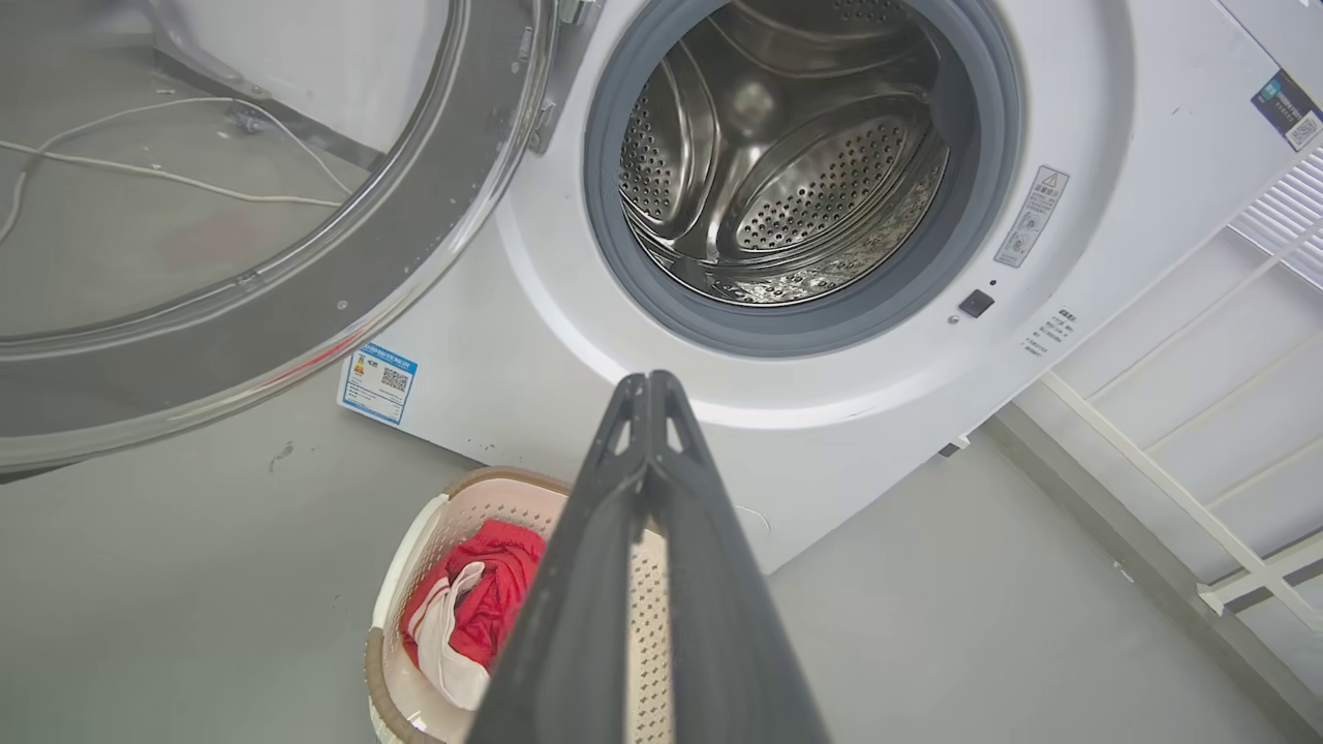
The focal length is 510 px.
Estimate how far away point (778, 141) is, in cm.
75.3
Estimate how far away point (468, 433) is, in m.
0.599
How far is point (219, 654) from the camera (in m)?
0.412
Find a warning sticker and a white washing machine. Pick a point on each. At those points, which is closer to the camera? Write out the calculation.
Warning sticker: pixel (1049, 182), depth ≈ 39.1 cm
White washing machine: pixel (848, 194), depth ≈ 78.3 cm
Depths: 39.1 < 78.3
Answer: warning sticker
